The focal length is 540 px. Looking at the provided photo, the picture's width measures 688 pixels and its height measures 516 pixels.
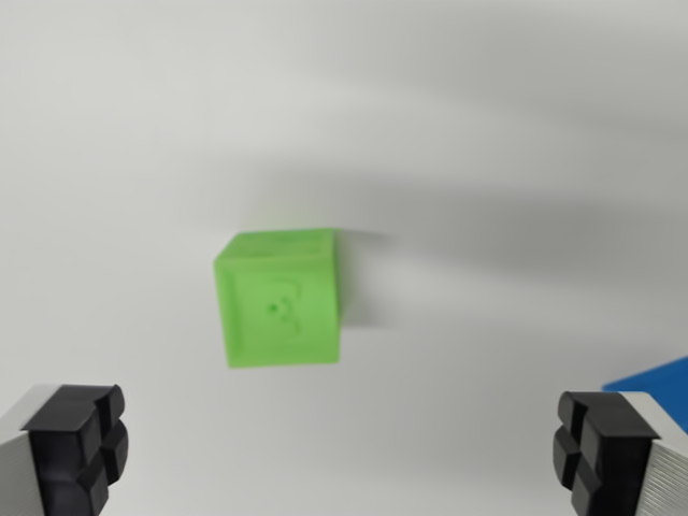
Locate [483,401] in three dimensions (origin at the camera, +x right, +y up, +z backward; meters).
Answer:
(0.077, -0.083, -0.320)

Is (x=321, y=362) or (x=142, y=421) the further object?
(x=142, y=421)

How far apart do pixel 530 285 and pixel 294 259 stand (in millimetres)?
136

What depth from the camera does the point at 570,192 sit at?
28.5cm

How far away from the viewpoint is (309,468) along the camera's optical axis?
0.33 meters

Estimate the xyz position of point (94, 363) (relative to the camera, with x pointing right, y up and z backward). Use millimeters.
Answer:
(-149, -60, -317)

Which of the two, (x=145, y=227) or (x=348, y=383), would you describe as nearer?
(x=145, y=227)

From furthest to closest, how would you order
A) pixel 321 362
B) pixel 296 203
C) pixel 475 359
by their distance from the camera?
1. pixel 475 359
2. pixel 296 203
3. pixel 321 362

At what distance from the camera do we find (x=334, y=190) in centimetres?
28.7

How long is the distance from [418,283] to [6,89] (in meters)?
0.23

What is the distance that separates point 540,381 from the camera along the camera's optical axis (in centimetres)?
31.6

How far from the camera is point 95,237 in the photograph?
29.5cm

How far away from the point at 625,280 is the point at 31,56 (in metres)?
0.33

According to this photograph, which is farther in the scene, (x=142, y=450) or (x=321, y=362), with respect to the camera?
(x=142, y=450)

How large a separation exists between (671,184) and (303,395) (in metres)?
0.23

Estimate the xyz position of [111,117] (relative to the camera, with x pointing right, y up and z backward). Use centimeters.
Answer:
(-12.2, 7.2, -27.7)

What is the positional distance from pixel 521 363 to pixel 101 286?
0.24 meters

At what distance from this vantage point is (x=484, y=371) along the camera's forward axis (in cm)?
31.5

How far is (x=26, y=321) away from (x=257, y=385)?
0.441 ft

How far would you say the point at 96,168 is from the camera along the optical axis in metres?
0.28

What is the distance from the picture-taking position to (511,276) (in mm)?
298

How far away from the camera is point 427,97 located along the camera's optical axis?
0.27 meters

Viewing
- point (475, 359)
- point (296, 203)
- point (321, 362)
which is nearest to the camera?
point (321, 362)
